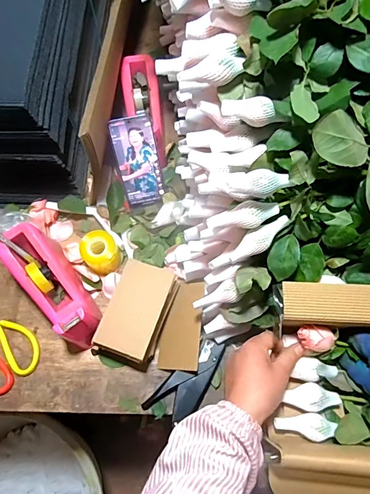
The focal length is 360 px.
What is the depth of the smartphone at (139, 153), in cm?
64.2
